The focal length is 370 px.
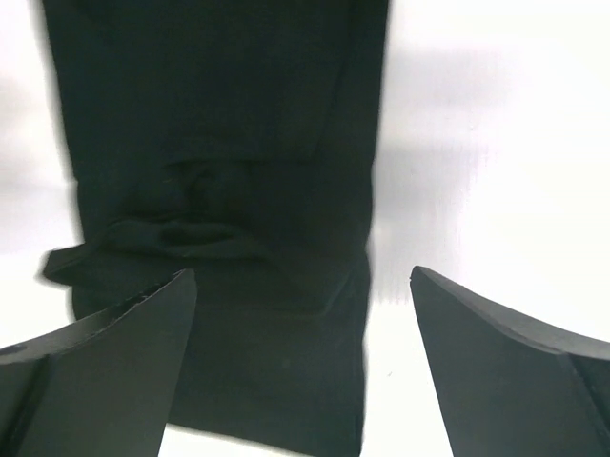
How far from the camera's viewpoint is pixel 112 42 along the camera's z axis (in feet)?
0.929

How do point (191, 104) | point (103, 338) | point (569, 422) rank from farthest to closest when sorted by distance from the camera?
1. point (191, 104)
2. point (103, 338)
3. point (569, 422)

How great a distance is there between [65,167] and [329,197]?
240mm

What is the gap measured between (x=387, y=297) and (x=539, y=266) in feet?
0.306

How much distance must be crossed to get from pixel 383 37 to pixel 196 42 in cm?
13.0

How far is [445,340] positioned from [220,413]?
9.51 inches

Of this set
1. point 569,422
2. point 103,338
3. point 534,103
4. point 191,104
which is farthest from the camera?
point 191,104

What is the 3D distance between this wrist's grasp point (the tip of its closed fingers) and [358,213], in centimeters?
10.0

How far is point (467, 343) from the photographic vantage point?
3.92 inches

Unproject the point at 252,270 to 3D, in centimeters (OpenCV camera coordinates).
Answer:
(-3.9, 2.7, 26.7)

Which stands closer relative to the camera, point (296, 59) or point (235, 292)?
point (296, 59)

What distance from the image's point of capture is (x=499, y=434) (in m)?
0.084

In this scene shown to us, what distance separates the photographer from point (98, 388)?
81 mm

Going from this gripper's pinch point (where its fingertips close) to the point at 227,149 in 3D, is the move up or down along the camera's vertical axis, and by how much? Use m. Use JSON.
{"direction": "up", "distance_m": 0.077}

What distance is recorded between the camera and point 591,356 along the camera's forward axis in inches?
2.39

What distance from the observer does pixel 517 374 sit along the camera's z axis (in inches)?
3.01

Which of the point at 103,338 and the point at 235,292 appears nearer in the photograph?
the point at 103,338

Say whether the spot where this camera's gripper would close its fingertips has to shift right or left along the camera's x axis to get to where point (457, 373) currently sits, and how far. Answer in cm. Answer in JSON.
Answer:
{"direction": "right", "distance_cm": 4.5}

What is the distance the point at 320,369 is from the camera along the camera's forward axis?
10.38 inches

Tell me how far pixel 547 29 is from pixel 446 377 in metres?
0.201

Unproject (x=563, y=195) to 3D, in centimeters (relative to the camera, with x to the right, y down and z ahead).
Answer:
(14.8, -2.2, 21.1)

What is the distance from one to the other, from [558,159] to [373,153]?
4.12 inches

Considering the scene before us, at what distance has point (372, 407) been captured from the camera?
0.873 ft

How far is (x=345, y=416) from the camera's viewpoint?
0.265m

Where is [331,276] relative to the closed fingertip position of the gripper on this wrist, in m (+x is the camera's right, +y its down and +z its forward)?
(0.018, 0.011, 0.100)

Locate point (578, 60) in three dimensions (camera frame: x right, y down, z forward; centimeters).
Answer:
(14.9, -9.5, 20.1)

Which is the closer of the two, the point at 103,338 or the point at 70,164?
the point at 103,338
